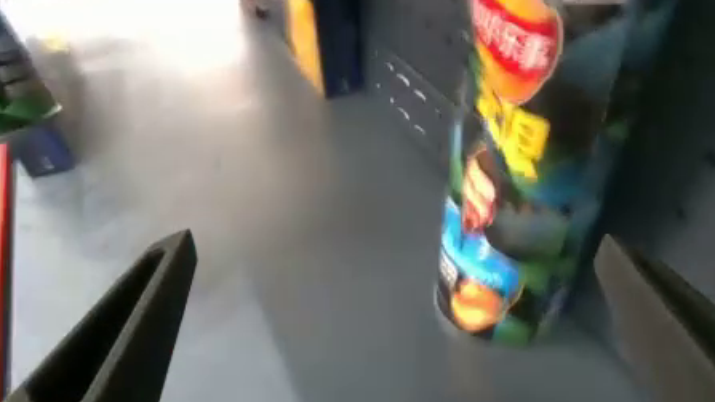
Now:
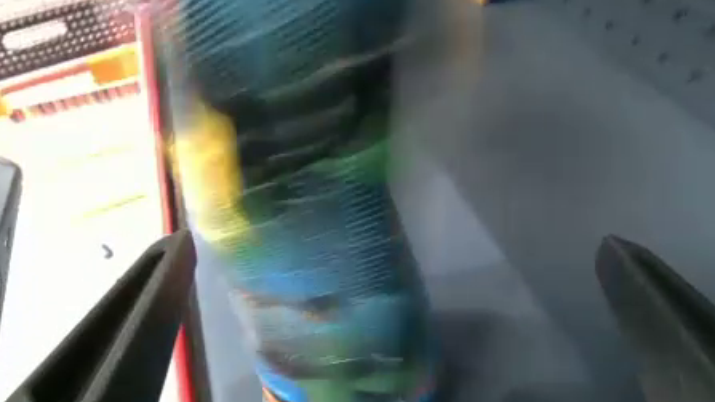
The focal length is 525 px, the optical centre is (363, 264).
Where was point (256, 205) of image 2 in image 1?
moved
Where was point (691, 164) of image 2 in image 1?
hidden
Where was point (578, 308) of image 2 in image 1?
out of view
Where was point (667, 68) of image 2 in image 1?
hidden
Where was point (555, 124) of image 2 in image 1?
[376, 229]
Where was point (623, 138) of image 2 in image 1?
[432, 243]
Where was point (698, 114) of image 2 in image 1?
hidden
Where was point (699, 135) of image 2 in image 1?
hidden
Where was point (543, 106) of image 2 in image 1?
[367, 210]
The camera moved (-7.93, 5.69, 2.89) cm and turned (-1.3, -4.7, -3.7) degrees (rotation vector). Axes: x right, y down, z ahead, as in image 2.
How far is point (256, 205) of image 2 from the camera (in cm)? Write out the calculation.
In image 1: it moved, so can't triangulate
Depth ≈ 9.6 cm
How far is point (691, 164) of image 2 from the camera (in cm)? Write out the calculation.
In image 1: hidden, so can't triangulate
Depth ≈ 28.8 cm
